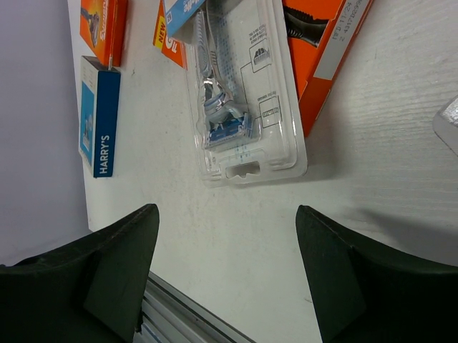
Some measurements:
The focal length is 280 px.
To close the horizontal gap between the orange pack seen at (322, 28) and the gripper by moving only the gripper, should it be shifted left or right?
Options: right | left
right
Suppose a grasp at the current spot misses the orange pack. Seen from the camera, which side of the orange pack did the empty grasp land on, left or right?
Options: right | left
left
